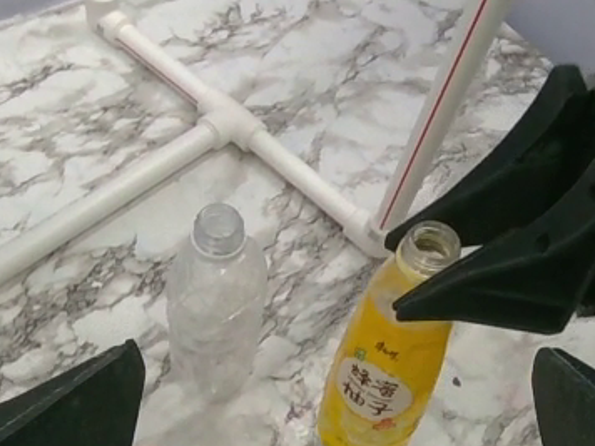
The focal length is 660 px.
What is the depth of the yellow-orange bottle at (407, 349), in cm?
37.2
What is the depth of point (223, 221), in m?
0.358
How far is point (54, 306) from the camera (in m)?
0.527
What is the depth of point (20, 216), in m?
0.560
